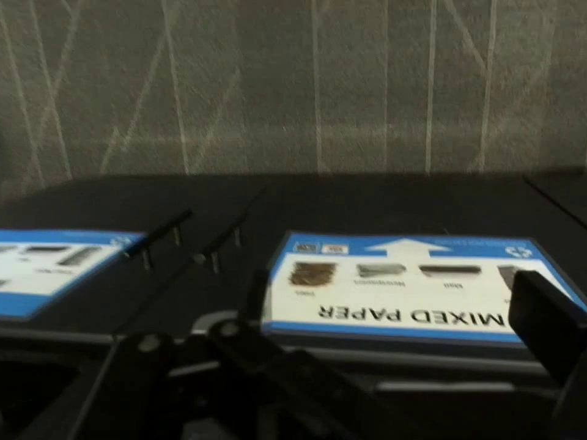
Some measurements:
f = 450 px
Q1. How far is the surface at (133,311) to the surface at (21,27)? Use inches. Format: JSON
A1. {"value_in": 35.7}

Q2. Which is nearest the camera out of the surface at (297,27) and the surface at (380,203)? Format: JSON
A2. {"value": "surface at (380,203)"}

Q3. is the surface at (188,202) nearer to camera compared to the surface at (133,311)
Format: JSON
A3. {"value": false}

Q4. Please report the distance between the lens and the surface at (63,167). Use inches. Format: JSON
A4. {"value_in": 43.7}

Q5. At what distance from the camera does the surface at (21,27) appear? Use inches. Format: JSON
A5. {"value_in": 39.4}

